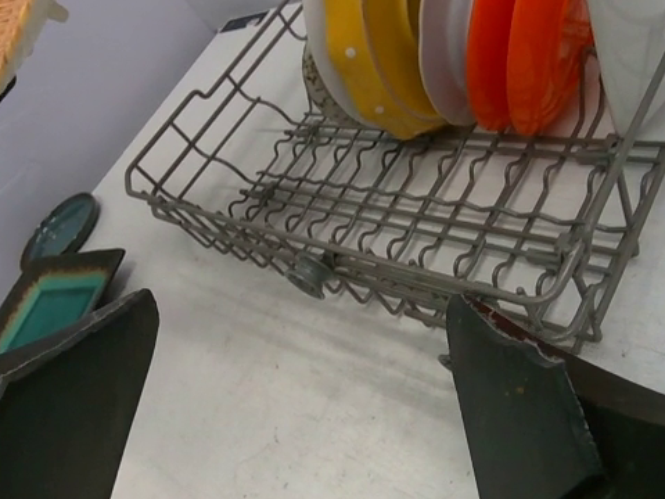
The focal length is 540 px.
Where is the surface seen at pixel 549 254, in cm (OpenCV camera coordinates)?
(13.5, 0.3, 33.9)

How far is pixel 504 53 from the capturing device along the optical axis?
0.326 m

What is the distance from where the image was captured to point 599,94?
0.400 meters

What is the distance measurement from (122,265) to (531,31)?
0.498m

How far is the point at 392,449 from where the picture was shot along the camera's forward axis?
0.326 metres

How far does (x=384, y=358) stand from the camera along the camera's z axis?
14.45 inches

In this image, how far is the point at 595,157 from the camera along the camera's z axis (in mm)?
362

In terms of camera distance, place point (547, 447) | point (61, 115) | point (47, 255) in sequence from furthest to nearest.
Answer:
1. point (61, 115)
2. point (47, 255)
3. point (547, 447)

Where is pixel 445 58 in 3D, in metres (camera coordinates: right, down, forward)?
(0.078, -0.131, 0.373)

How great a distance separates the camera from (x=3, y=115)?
745 mm

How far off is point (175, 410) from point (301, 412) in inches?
4.99

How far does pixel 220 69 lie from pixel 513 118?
22.39 inches

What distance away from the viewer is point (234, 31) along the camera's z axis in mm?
873

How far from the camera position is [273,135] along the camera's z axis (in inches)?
23.93

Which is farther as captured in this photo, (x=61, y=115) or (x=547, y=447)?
(x=61, y=115)

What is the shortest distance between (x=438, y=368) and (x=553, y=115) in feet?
0.632

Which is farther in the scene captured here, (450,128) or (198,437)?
(450,128)

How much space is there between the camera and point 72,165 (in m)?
0.821

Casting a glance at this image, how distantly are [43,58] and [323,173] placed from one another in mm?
524

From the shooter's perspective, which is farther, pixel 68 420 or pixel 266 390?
pixel 266 390

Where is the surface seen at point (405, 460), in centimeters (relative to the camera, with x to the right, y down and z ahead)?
(4.3, 12.4, 31.8)

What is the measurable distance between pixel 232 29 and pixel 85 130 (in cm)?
28.7

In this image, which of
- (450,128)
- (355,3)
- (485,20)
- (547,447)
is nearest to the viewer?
(547,447)
